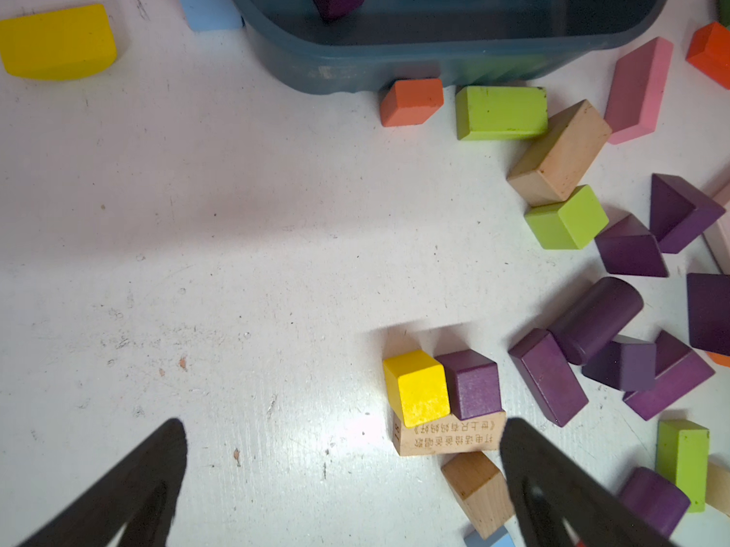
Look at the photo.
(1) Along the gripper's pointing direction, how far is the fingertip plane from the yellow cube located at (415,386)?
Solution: 2.9 inches.
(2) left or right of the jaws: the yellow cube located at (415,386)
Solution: Right.
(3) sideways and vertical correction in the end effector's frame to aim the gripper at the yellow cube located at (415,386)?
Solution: 1.7 inches to the right / 2.4 inches down.
